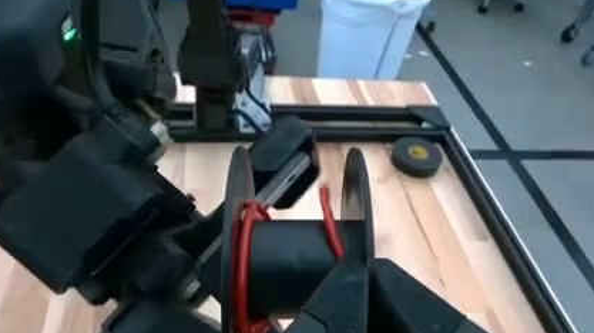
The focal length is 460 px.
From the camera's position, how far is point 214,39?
57.0 centimetres

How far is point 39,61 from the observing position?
17.8 cm

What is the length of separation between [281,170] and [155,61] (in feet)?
0.415

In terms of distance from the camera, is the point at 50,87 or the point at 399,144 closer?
the point at 50,87

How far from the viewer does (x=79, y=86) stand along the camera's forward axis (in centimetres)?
20.4

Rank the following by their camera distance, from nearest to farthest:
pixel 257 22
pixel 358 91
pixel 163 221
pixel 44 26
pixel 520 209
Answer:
pixel 44 26
pixel 163 221
pixel 358 91
pixel 520 209
pixel 257 22

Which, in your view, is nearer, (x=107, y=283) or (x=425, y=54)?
(x=107, y=283)

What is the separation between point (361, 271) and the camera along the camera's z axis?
93mm

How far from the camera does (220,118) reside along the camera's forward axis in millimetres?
676

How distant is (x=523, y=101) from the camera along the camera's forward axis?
8.020 ft

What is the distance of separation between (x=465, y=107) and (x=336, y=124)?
1.787 m

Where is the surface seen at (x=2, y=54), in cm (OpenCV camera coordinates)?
(-10.2, -3.8, 16.8)

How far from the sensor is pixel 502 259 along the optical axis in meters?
0.585

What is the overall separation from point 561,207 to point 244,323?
6.766 feet

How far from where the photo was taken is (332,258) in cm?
12.1

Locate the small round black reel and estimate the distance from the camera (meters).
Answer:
(292, 268), 0.121 meters

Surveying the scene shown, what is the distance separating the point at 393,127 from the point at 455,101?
69.36 inches

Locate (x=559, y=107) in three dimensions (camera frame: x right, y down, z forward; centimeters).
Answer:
(143.4, -32.4, 245.2)
